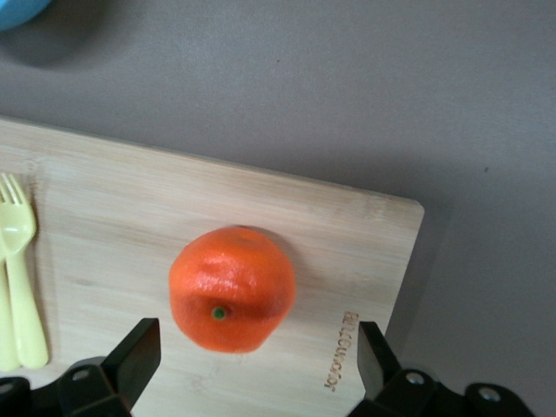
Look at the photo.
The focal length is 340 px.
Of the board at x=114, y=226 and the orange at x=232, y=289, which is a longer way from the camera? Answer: the board
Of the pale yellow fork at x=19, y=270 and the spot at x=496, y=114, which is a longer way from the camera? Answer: the pale yellow fork at x=19, y=270
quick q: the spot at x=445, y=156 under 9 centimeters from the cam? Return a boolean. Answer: false
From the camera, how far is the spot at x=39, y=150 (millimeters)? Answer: roughly 224 millimeters
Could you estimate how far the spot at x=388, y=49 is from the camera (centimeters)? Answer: roughly 20.4 centimeters
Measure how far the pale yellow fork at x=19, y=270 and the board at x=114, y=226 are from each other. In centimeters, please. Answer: roughly 8.1 centimeters
